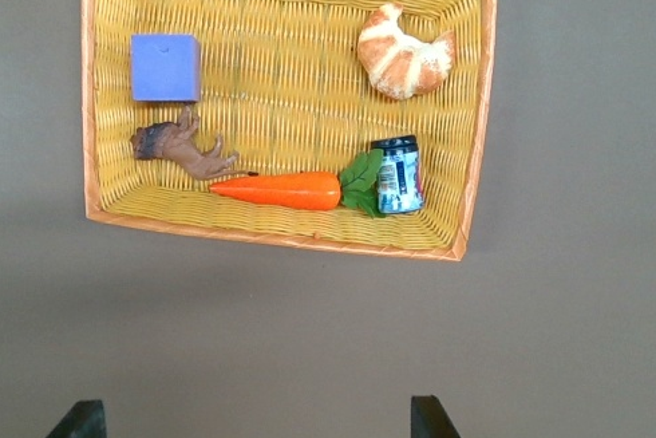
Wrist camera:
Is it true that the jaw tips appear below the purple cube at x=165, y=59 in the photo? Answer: Yes.
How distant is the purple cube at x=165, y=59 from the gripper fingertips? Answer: 16.2 inches.
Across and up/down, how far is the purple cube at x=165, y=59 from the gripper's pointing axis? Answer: Left 4.4 inches; up 6.7 inches.
